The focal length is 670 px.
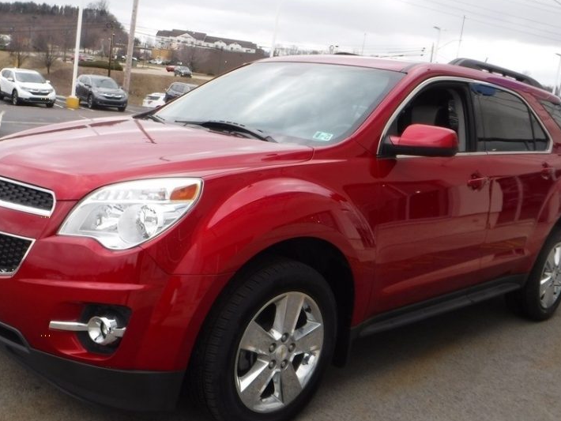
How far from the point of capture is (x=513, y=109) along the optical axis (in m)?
4.65

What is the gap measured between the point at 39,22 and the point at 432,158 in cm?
6586

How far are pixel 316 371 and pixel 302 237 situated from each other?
683 mm

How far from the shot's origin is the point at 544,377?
411 cm

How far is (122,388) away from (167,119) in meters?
1.89

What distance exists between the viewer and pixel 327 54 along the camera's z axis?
4.53 metres

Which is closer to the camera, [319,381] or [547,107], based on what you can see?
[319,381]

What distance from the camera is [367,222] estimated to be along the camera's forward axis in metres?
3.29

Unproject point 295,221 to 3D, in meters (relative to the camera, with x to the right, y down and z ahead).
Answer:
(0.06, 0.05, 2.90)

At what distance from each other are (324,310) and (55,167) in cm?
136

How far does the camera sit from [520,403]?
12.1ft

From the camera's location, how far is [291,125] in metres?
3.56

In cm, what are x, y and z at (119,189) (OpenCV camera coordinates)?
(-63, -8, 260)

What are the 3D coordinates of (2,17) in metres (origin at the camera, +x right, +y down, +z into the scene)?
(-25.63, -17.79, 61.74)

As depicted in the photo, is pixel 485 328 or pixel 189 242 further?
pixel 485 328

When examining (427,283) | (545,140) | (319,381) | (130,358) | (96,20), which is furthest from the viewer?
(96,20)

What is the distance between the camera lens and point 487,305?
5.60 meters

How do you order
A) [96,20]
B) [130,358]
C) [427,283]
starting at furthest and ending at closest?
[96,20]
[427,283]
[130,358]

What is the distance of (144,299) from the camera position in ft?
8.20

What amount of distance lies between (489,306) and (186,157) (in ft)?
11.8

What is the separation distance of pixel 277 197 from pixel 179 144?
570 mm

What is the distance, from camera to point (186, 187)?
265cm
